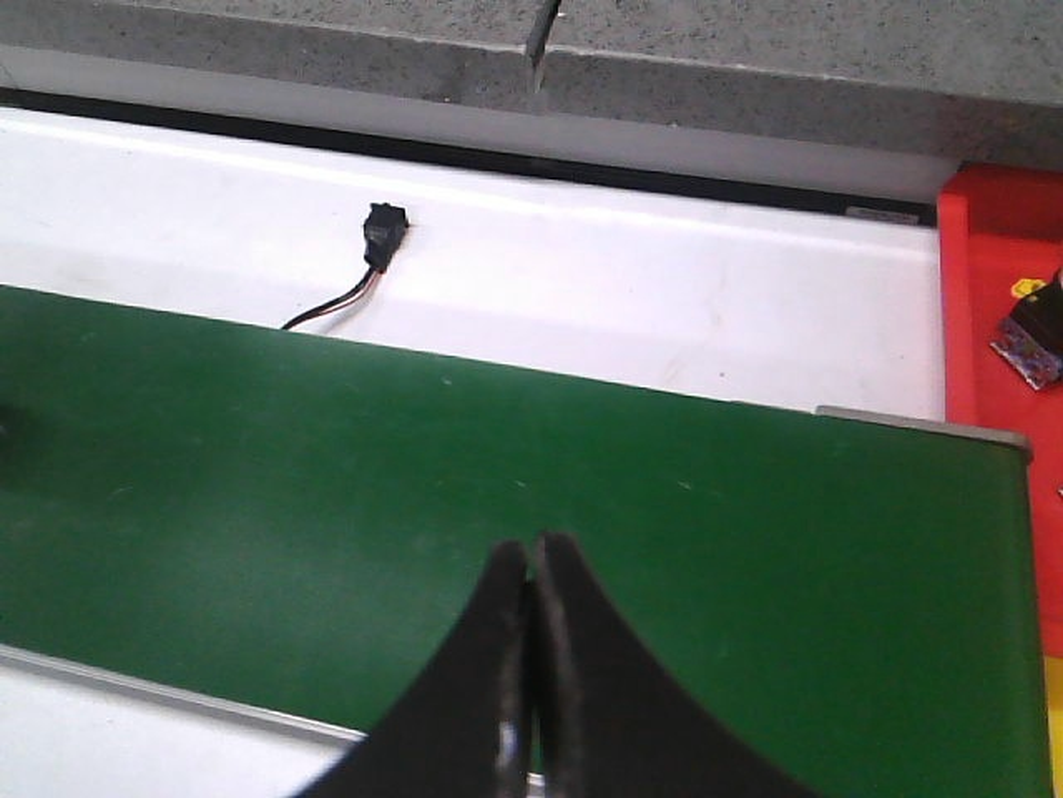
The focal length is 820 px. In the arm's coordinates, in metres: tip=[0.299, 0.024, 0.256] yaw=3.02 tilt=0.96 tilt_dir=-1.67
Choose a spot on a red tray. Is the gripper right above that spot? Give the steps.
Red tray: pixel (999, 215)
Where the gripper would land: (572, 795)
Offset right in the image ≈ 0.234 m
Offset up in the image ≈ 0.271 m
Image right, in the arm's axes = (cos(yaw), sin(yaw)) = (cos(3.02), sin(3.02)) = (-0.993, 0.121)
Image up, in the arm's axes = (-sin(yaw), cos(yaw)) = (-0.121, -0.993)
Move = offset right × image right + offset up × image up = 0.234 × (-0.993, 0.121) + 0.271 × (-0.121, -0.993) = (-0.265, -0.241) m
Target = tip + move = (0.299, 0.024) + (-0.265, -0.241) = (0.034, -0.217) m
Length of the move = √((-0.265)² + (-0.241)²) = 0.358 m
Lined up (within 0.02 m)? 0.358 ≥ 0.02, so no
